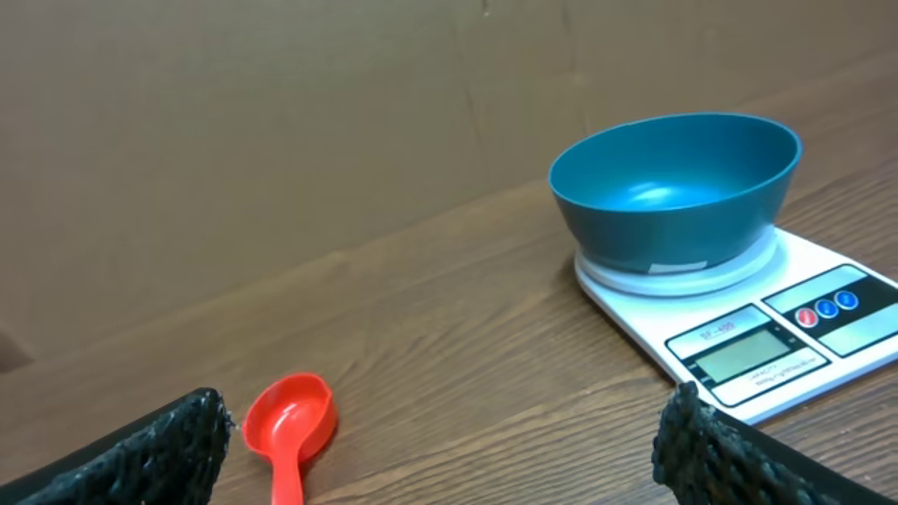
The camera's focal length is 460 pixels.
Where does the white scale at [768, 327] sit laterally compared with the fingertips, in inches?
right: 7.7

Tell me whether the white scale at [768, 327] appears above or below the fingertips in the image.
above

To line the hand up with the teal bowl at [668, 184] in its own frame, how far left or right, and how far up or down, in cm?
right: 19.2, down: 4.9

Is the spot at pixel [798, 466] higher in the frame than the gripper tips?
no

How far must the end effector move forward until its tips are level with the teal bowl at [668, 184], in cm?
31.7

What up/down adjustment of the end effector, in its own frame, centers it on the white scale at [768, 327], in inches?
down: 3.6

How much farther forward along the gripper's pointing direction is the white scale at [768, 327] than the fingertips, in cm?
16.0

